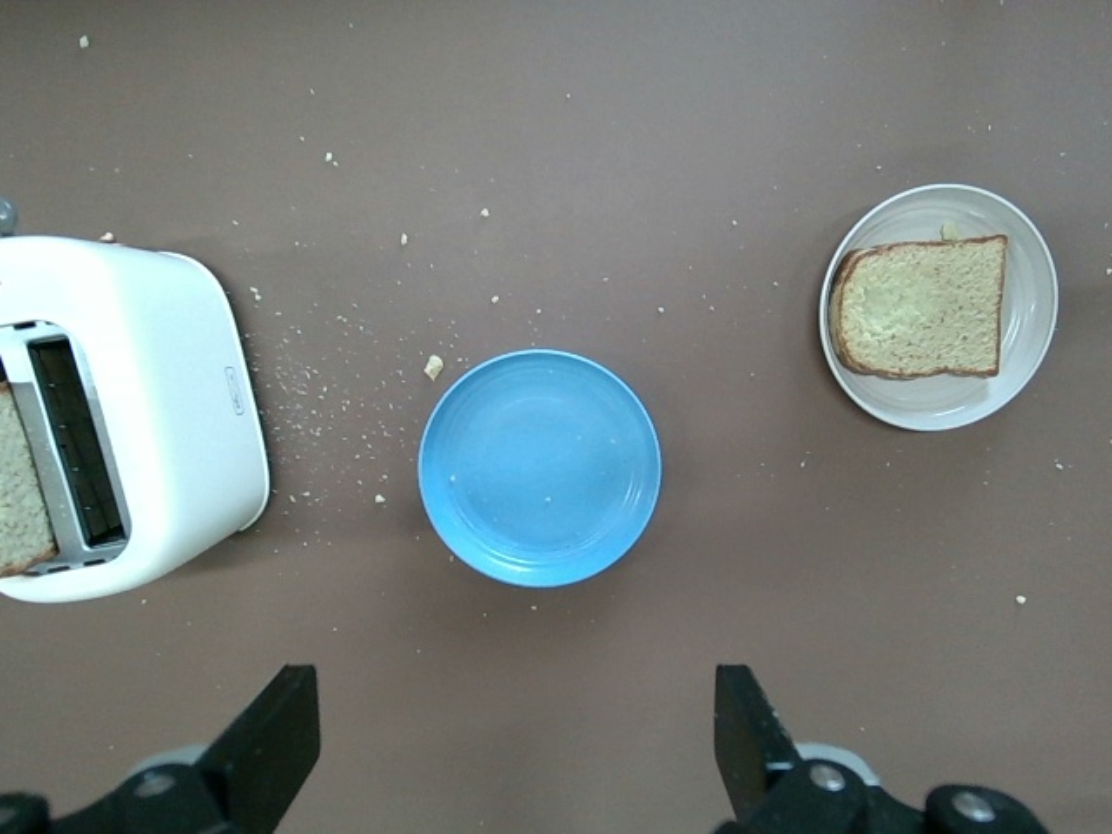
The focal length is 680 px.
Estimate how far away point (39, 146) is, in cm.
52.6
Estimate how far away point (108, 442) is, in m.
0.399
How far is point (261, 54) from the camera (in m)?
0.522
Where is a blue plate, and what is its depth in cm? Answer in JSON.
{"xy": [539, 466], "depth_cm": 56.9}
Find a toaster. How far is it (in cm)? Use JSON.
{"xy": [157, 400], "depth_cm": 41.4}
